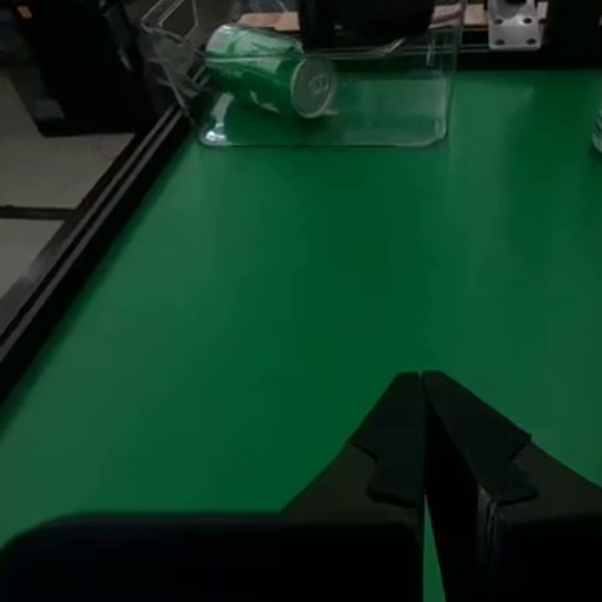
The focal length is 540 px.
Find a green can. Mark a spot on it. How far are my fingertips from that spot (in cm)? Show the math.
Where the fingertips would meet: pixel (415, 400), depth ≈ 11.0 cm
Green can: pixel (258, 64), depth ≈ 45.7 cm
Ahead = object depth - fingertip depth = 45.7 - 11.0 = 34.7 cm
Right of the fingertips ≈ -10.1 cm
Down from the fingertips ≈ -22.4 cm
Distance = √(ahead² + right² + down²) = √(34.7² + (-10.1)² + (-22.4)²) = 42.5 cm
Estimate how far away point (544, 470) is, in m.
0.066
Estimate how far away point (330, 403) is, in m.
0.301
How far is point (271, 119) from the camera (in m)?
0.500
